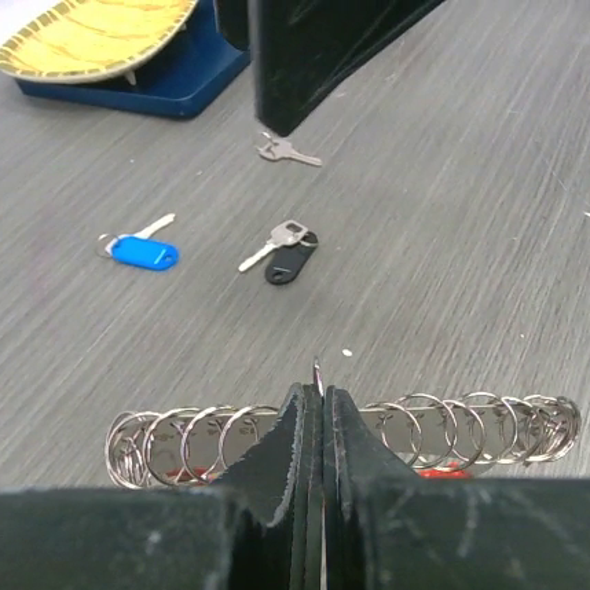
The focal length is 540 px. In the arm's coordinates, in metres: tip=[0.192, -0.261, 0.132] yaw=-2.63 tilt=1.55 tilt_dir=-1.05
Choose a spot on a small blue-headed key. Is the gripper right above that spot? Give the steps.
Small blue-headed key: pixel (135, 250)
Spot straight below the gripper: (356, 537)
Offset right in the picture ≈ -0.142 m
Offset up in the picture ≈ 0.191 m
Picture right, in the arm's axes = (cos(yaw), sin(yaw)) = (cos(-2.63), sin(-2.63)) = (-0.872, -0.490)
Picture up, in the arm's axes = (-sin(yaw), cos(yaw)) = (0.490, -0.872)
Move = offset right · picture right + offset up · picture up = -0.142 · (-0.872, -0.490) + 0.191 · (0.490, -0.872) = (0.217, -0.097) m
Goal = tip + move = (0.192, -0.261) + (0.217, -0.097) = (0.409, -0.358) m
Length of the move = √(0.217² + (-0.097)²) = 0.238 m
Lined up (within 0.02 m)? 0.238 ≥ 0.02, so no
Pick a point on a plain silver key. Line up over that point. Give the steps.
Plain silver key: pixel (288, 233)
Spot straight below the gripper: (356, 537)
Offset right in the picture ≈ -0.038 m
Offset up in the picture ≈ 0.197 m
Picture right, in the arm's axes = (cos(yaw), sin(yaw)) = (cos(-2.63), sin(-2.63)) = (-0.872, -0.490)
Picture up, in the arm's axes = (-sin(yaw), cos(yaw)) = (0.490, -0.872)
Move = offset right · picture right + offset up · picture up = -0.038 · (-0.872, -0.490) + 0.197 · (0.490, -0.872) = (0.130, -0.153) m
Goal = tip + move = (0.192, -0.261) + (0.130, -0.153) = (0.322, -0.414) m
Length of the move = √(0.130² + (-0.153)²) = 0.201 m
Lined up to begin with (within 0.02 m)? 0.201 ≥ 0.02, so no
